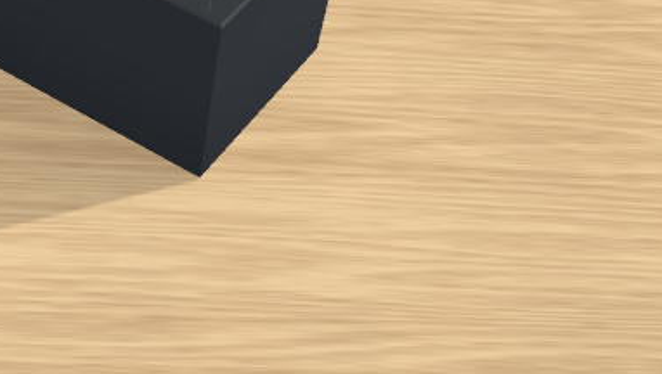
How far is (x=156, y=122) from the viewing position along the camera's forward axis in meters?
0.332

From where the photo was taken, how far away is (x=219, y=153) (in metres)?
0.344

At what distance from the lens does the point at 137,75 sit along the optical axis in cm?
32.3

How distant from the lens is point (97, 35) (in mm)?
320

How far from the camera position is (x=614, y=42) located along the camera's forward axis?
41.7cm
